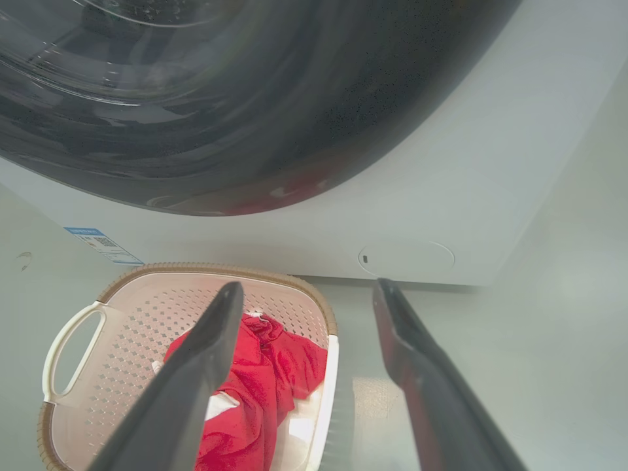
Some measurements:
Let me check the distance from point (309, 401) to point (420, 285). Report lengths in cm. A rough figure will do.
I'd say 22 cm.
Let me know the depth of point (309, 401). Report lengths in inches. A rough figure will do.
About 14 in from the camera.
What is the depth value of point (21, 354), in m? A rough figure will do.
Roughly 0.49 m from the viewpoint.
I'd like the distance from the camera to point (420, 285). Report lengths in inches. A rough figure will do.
Point (420, 285) sits about 18 in away.
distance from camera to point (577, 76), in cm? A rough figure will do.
I'd estimate 17 cm.
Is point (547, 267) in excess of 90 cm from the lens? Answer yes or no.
No.
